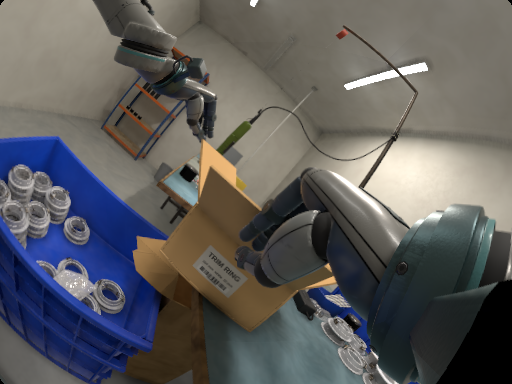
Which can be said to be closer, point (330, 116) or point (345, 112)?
point (345, 112)

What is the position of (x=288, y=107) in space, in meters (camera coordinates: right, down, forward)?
(0.635, -1.650, 3.447)

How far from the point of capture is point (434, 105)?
114.7cm

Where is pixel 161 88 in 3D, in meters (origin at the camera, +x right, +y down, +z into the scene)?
(-0.142, -0.156, 0.234)

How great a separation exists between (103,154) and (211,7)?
2.826 meters

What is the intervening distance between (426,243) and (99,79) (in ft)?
10.715

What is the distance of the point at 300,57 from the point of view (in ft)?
7.026

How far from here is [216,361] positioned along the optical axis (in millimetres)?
150

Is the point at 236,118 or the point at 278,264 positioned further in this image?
the point at 236,118

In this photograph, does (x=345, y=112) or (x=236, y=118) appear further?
(x=236, y=118)

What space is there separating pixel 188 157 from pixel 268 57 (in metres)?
2.230

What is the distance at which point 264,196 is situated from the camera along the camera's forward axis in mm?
3763

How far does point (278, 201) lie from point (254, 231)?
38 mm

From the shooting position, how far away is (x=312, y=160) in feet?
10.935

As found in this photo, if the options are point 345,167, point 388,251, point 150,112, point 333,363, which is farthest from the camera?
point 150,112

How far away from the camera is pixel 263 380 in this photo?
0.155 m

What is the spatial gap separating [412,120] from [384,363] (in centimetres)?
249.2

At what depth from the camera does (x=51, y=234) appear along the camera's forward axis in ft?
1.108

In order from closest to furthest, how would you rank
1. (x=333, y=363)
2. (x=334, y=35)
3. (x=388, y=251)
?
1. (x=388, y=251)
2. (x=333, y=363)
3. (x=334, y=35)

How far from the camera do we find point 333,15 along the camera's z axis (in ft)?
3.872

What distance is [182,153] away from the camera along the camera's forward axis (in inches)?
125.51

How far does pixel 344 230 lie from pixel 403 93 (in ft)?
7.442

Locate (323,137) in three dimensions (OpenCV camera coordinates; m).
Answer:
(1.359, -1.098, 3.580)
